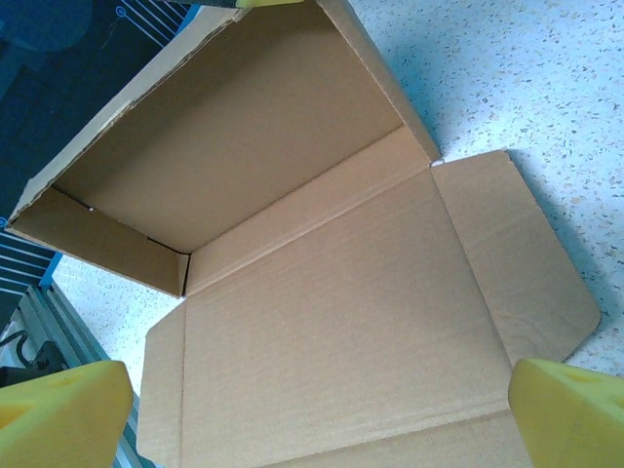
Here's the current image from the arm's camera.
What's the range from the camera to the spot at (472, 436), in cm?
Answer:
about 20cm
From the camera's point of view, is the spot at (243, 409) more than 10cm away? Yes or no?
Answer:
yes
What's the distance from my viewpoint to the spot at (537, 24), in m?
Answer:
about 0.27m
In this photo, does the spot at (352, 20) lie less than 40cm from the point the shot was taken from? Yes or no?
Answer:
yes
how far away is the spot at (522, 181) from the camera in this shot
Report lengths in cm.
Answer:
about 23cm
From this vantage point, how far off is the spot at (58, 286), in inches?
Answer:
about 24in
